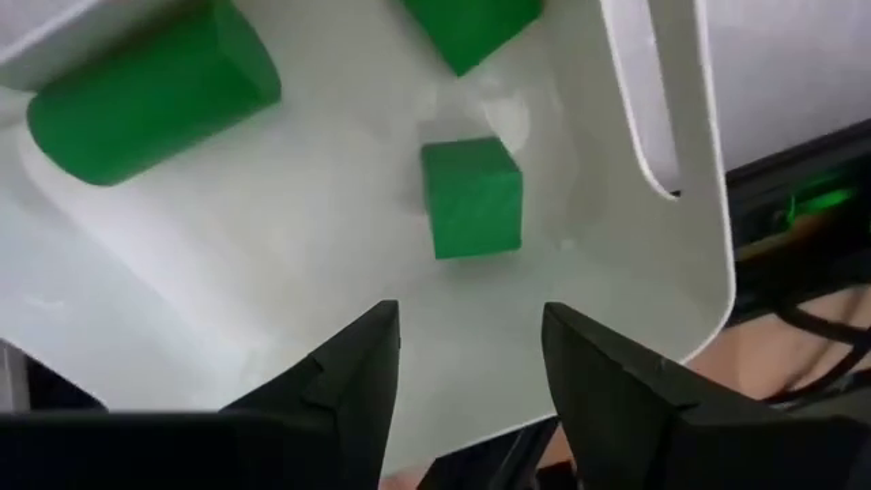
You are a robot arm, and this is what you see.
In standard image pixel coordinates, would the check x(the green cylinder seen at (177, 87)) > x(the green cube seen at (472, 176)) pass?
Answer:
no
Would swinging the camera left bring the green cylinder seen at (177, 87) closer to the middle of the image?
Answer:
yes
